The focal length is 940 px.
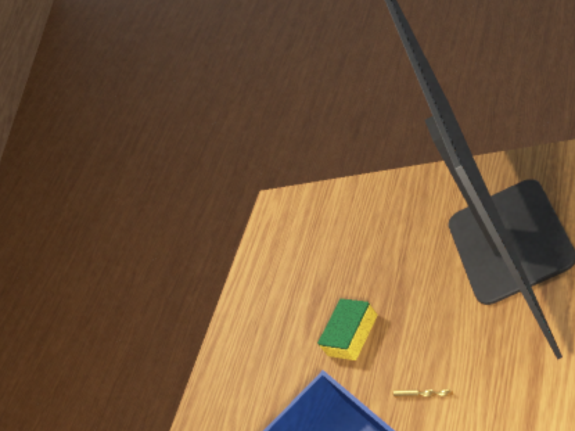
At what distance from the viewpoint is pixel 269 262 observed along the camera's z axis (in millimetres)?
1789

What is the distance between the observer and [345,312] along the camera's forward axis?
1550 millimetres

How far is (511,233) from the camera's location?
5.000 ft

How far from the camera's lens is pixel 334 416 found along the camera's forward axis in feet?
4.802

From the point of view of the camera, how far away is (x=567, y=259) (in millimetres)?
1433

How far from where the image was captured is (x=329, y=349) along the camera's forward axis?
1533 mm

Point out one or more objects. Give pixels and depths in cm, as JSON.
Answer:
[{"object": "monitor", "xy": [513, 203], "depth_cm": 156.7}, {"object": "sponge", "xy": [348, 329], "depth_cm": 152.2}]

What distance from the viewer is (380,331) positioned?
1537 millimetres
